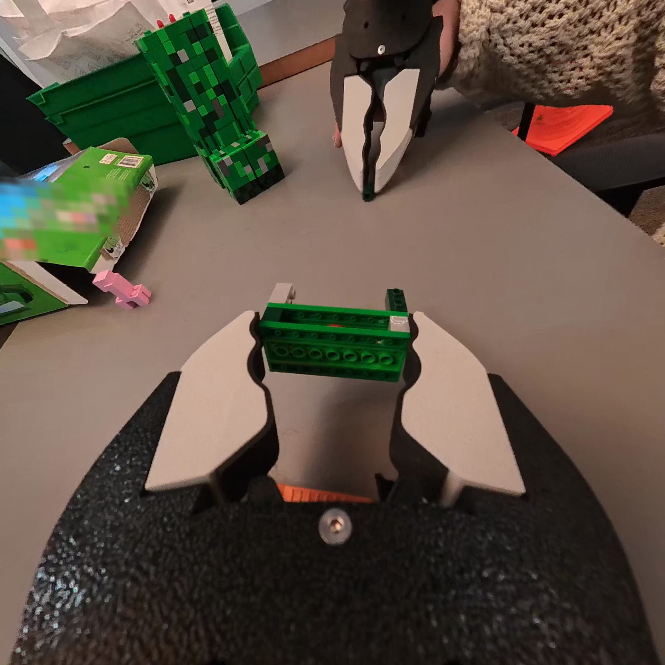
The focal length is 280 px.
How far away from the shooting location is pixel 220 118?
301mm

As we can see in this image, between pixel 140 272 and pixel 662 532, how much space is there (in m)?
0.42

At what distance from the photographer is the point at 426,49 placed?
0.22m

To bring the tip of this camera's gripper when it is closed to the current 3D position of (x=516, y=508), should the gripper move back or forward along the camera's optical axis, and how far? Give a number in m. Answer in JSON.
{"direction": "back", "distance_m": 0.088}

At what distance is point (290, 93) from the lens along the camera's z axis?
1.751ft

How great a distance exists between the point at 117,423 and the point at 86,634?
203 millimetres

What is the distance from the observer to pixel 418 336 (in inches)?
4.20

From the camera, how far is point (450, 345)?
0.10 metres

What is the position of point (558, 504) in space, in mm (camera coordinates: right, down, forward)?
(46, 35, 57)

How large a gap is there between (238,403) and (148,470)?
0.02 m

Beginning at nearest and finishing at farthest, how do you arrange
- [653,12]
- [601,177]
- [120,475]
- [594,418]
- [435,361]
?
[120,475] < [435,361] < [594,418] < [653,12] < [601,177]

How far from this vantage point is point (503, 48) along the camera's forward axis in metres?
0.25

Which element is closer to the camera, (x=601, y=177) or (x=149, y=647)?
(x=149, y=647)

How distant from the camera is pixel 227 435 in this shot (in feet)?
0.23

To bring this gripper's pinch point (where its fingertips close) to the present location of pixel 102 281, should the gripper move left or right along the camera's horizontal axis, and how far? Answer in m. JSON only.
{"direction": "left", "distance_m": 0.202}

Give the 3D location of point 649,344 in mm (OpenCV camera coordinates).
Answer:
(161, 6, 142)

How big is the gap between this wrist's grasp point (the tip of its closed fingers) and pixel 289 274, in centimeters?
11.4

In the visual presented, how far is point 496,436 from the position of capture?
0.229 feet

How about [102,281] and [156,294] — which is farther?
[156,294]

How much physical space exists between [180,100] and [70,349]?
0.27 m

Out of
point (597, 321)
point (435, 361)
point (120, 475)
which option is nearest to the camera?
point (120, 475)

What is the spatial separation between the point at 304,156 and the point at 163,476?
40.3 cm

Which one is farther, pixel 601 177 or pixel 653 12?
pixel 601 177

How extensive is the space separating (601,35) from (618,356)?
276 millimetres

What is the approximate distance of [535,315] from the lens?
166 millimetres

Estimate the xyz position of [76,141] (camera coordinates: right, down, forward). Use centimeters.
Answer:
(-43.3, -32.3, 47.1)

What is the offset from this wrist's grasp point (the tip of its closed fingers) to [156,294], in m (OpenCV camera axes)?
(-0.176, -0.029, 0.135)
